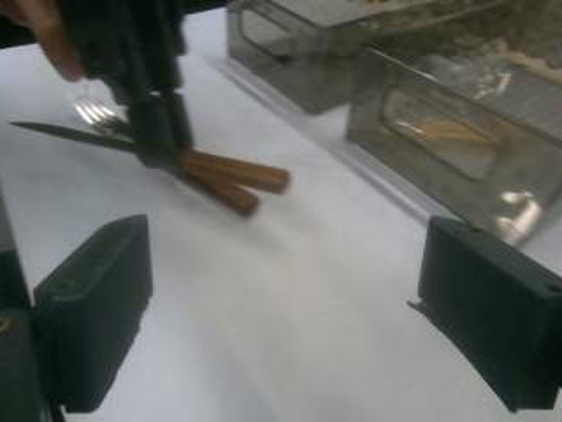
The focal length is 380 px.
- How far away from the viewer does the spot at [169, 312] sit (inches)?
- Roughly 7.8 inches from the viewpoint.
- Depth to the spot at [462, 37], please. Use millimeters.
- Its depth is about 344 millimeters.
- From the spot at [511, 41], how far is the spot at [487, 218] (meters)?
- Just about 0.267 meters.
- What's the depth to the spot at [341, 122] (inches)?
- Around 13.3 inches.
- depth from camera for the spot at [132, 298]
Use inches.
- Around 3.2 inches.
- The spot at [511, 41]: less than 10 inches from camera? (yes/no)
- no
